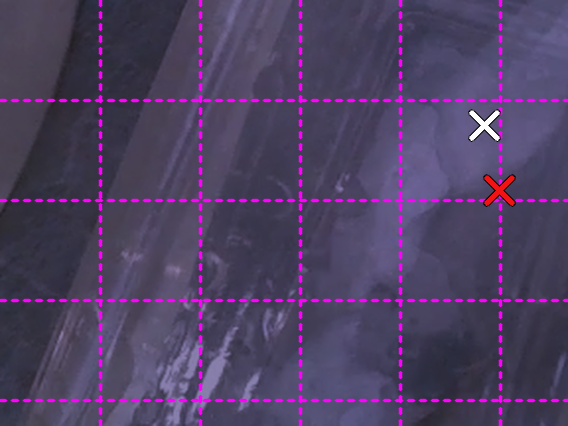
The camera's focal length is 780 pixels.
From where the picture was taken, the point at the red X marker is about 122 mm away.
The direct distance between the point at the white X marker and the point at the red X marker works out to 11 mm.
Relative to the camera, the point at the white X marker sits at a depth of 124 mm.
